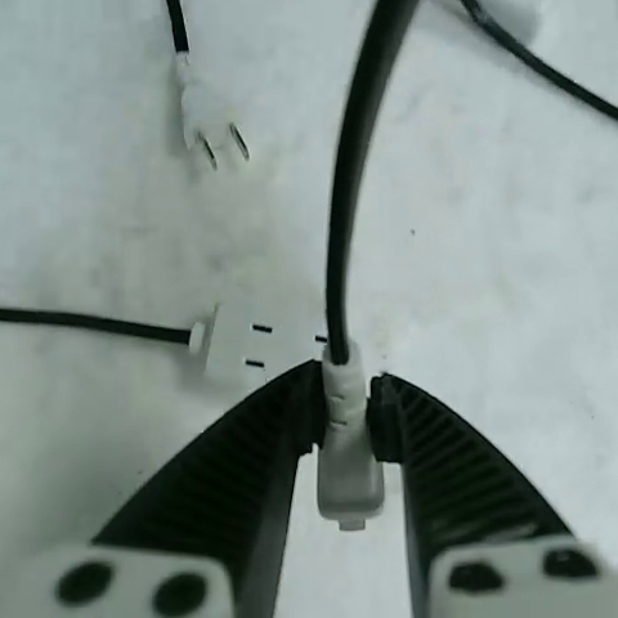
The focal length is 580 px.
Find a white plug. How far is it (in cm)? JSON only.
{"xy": [209, 128], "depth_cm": 23.2}
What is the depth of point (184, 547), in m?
0.082
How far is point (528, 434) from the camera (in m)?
0.216
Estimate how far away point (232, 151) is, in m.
0.241
